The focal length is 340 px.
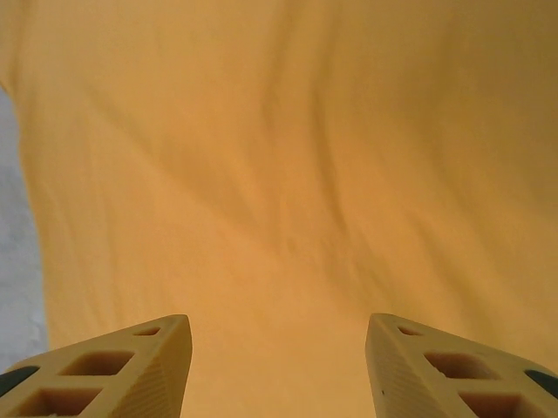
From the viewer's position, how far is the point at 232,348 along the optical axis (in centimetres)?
25.1

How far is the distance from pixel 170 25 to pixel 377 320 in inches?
10.27

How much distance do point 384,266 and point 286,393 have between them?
0.373 feet

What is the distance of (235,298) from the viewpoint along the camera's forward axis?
24.4 cm

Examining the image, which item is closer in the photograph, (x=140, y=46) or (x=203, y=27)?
(x=203, y=27)

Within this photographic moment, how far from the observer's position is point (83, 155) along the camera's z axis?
12.99 inches

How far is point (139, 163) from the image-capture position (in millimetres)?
287

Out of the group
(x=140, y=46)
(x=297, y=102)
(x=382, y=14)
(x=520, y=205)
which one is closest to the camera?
(x=520, y=205)

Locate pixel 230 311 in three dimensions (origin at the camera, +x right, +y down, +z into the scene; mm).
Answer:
(-33, 76, 248)

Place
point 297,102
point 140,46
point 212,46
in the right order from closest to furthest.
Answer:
point 297,102, point 212,46, point 140,46

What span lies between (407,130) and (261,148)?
0.091 meters

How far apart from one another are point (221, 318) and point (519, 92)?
0.733ft

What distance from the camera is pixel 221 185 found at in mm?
242

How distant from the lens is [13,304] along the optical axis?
43.9 centimetres

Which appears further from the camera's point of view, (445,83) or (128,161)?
(128,161)

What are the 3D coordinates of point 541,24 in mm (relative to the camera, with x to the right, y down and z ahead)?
(111, -76, 143)

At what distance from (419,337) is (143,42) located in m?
0.292

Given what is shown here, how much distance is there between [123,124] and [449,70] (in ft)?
0.828

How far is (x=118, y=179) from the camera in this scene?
0.304m

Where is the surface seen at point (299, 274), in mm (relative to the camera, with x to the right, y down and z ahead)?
(14, 43, 216)

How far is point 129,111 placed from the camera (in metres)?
0.289

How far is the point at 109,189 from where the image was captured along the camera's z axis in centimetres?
31.2

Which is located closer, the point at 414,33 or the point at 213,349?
the point at 414,33
